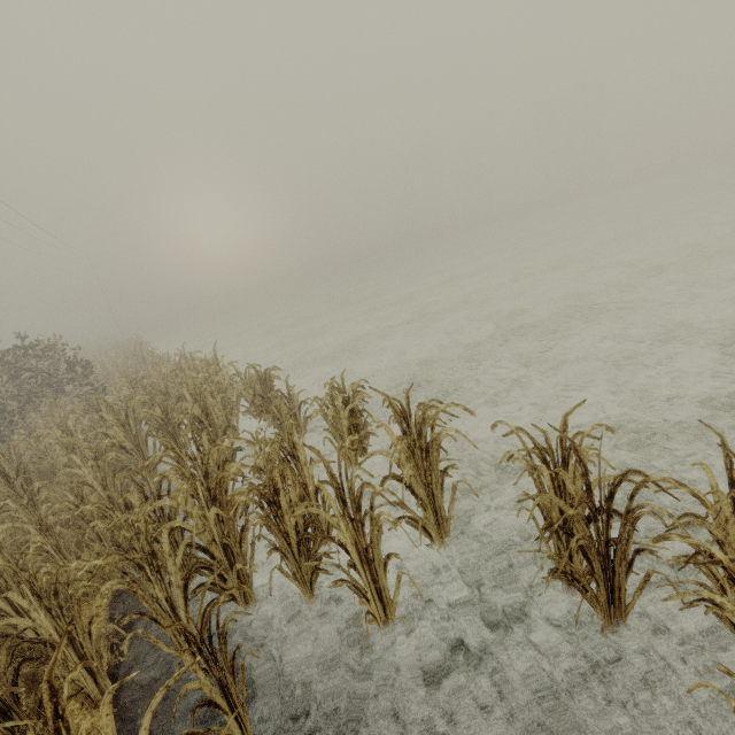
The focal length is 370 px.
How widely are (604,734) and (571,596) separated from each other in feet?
3.07

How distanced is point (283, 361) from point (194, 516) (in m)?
11.3

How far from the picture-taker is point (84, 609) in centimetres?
450

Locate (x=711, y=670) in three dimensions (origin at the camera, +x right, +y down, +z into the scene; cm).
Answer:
(232, 204, 247)

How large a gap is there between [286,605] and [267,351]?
558 inches

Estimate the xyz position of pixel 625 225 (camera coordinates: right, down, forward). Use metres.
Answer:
(14.48, -7.97, 20.64)

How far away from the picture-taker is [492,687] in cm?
272

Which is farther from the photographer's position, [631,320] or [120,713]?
[631,320]

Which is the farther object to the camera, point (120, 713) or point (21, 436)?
point (21, 436)

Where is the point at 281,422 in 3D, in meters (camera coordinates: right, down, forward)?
(-1.51, 0.96, 6.49)

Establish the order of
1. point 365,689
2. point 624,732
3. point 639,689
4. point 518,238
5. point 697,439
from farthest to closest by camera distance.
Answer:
1. point 518,238
2. point 697,439
3. point 365,689
4. point 639,689
5. point 624,732

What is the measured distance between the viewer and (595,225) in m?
24.0

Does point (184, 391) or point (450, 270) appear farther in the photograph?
point (450, 270)

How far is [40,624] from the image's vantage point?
3.06 metres

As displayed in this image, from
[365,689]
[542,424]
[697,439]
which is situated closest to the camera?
[365,689]

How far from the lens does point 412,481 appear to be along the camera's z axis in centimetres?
369

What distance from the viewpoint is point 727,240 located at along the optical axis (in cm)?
1205

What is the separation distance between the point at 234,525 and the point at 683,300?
1039cm

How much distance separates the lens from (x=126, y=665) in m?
3.63

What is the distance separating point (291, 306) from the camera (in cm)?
3462
